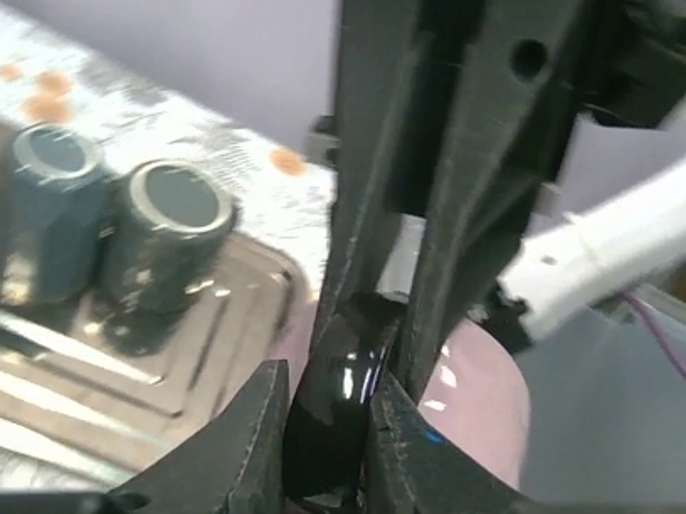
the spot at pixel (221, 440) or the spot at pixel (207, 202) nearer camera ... the spot at pixel (221, 440)
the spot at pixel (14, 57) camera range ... 24.6 inches
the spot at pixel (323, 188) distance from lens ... 28.0 inches
